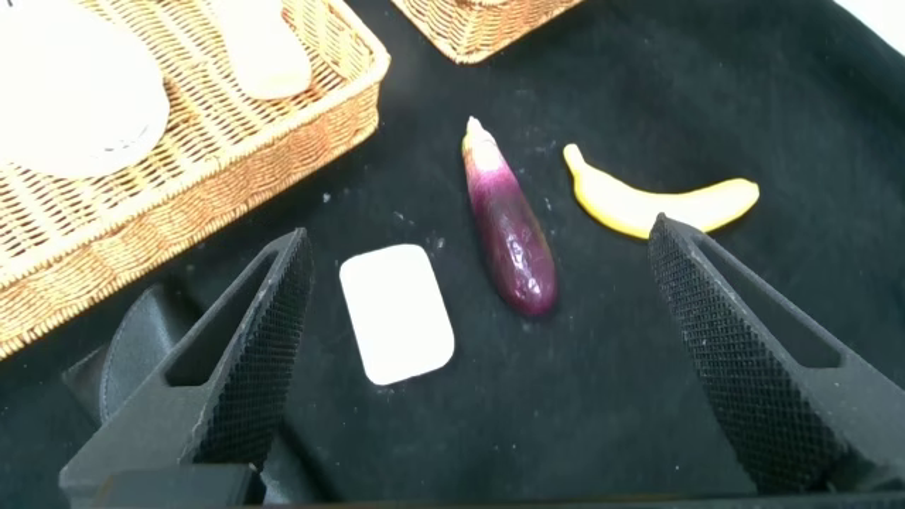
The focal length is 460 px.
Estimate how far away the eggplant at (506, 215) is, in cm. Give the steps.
True span ≈ 4.0 cm
Endpoints: (478, 226), (529, 207)
Apparent span = √((529 − 478)² + (226 − 207)²) = 54 px
Distance from the camera = focal length × true span / apparent span = 460 × 4.0 / 54 = 34.1 cm
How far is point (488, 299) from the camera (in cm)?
33.3
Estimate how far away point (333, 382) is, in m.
0.288
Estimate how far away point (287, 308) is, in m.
0.105
